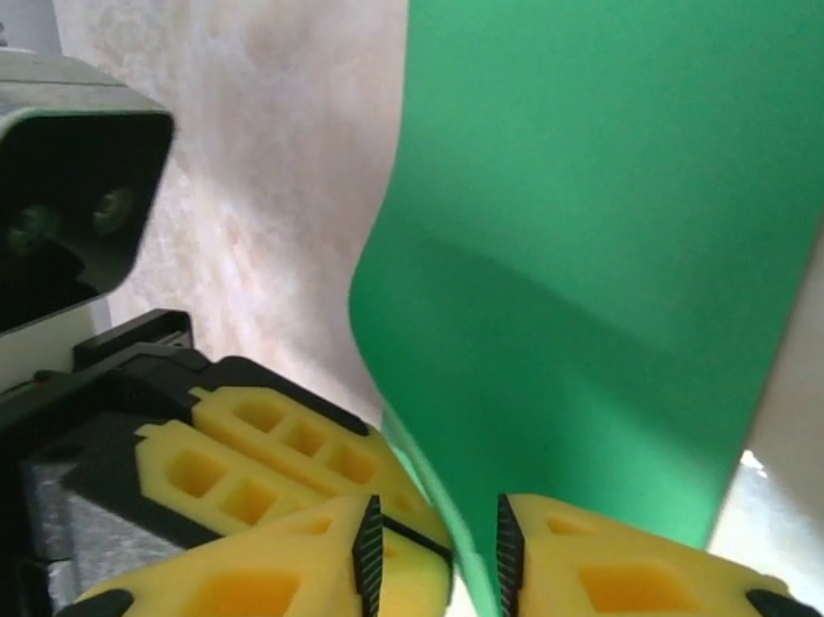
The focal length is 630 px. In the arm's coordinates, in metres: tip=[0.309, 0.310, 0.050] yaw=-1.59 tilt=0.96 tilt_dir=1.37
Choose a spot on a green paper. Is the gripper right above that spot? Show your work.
Green paper: pixel (637, 71)
Going straight down, the gripper lands at: (614, 441)
Offset right in the image ≈ -0.001 m
Offset up in the image ≈ 0.065 m
Image right, in the arm's axes = (cos(yaw), sin(yaw)) = (cos(-1.59), sin(-1.59)) = (-0.019, -1.000)
Image up, in the arm's axes = (-sin(yaw), cos(yaw)) = (1.000, -0.019)
Move = offset right × image right + offset up × image up = -0.001 × (-0.019, -1.000) + 0.065 × (1.000, -0.019) = (0.065, 0.000) m
Target = tip + move = (0.309, 0.310) + (0.065, 0.000) = (0.374, 0.310) m
Distance to move = √(0.065² + 0.000²) = 0.065 m
Lined up (within 0.02 m)? 0.065 ≥ 0.02, so no
